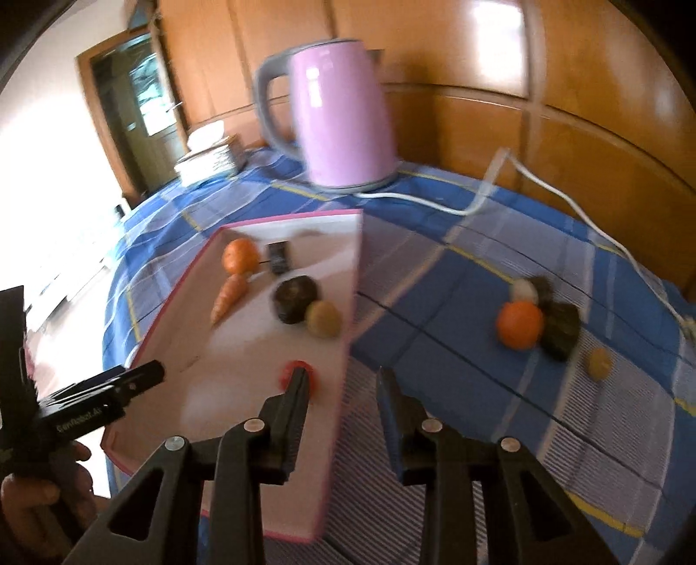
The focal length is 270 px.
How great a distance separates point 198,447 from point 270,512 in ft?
0.314

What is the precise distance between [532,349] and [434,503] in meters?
0.181

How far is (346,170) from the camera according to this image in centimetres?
33.6

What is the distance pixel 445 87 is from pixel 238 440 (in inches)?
19.38

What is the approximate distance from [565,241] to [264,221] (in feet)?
1.235

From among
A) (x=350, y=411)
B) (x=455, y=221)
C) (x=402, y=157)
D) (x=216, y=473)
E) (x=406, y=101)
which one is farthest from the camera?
(x=402, y=157)

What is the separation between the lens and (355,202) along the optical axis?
336 millimetres

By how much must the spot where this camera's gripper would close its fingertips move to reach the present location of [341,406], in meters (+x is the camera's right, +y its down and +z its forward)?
(-0.002, 0.031, 0.036)

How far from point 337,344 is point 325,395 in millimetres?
40

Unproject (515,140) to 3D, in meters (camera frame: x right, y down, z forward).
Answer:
(0.262, -0.246, 0.285)

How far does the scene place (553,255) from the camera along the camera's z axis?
0.232 meters

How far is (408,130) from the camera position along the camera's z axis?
1.326ft

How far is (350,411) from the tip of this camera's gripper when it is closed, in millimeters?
48

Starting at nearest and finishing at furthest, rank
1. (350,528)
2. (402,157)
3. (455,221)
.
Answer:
(350,528), (455,221), (402,157)

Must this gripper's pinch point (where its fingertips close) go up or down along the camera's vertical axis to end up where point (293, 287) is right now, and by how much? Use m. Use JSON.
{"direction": "up", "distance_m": 0.049}

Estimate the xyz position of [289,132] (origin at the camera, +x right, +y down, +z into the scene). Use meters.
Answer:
(-0.149, -0.482, 0.633)

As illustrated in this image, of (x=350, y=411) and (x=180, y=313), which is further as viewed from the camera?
(x=180, y=313)

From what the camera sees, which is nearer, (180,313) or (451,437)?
(451,437)

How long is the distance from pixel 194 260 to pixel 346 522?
281 mm

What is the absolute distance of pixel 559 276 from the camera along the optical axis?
21.3cm

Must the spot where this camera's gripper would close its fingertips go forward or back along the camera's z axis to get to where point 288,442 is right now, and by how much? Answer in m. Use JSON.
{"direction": "back", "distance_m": 0.060}

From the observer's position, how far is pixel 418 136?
0.399 m

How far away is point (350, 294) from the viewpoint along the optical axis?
19.1 cm

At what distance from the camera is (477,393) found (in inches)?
6.25

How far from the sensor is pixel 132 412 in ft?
0.551

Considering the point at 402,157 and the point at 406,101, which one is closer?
the point at 406,101

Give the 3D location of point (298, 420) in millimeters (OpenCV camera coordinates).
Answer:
(-15, 38, 81)
